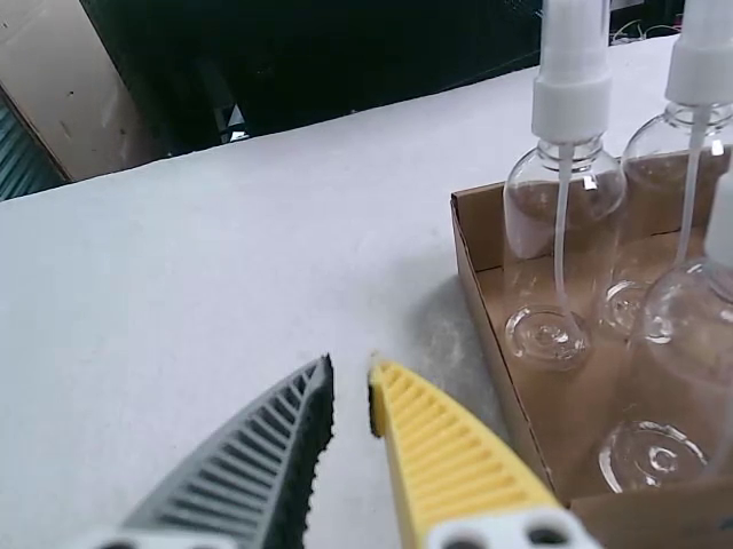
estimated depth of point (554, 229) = 22.5cm
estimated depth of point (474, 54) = 70.0cm
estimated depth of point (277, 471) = 9.3cm
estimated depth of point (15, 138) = 156.5cm
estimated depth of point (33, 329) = 39.8cm
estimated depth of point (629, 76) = 53.0cm
